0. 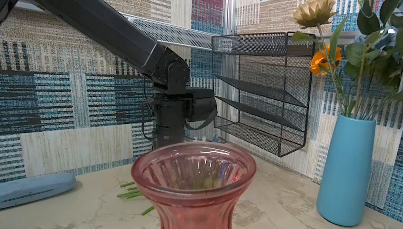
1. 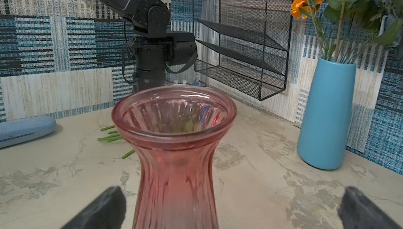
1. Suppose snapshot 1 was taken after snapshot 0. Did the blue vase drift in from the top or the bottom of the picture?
the bottom
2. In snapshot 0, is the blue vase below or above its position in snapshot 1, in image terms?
below
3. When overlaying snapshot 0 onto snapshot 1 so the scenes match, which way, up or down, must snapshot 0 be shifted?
up
